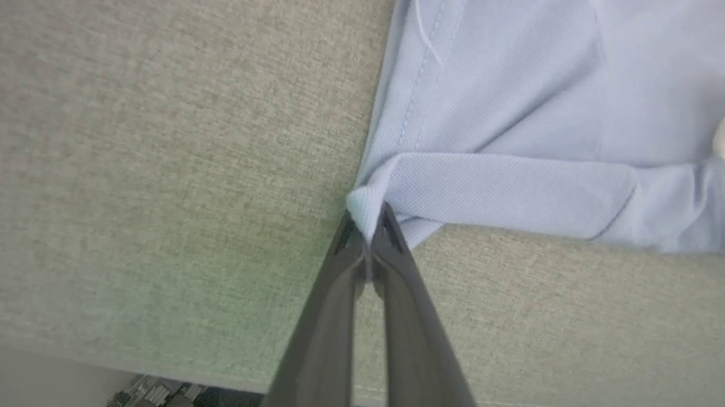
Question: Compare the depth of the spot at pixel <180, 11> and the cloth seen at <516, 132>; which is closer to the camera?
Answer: The spot at pixel <180, 11>

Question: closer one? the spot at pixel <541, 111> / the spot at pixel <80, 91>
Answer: The spot at pixel <80, 91>

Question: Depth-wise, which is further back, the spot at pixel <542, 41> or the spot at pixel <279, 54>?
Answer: The spot at pixel <542, 41>

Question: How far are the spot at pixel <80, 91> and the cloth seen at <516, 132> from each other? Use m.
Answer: 0.155 metres

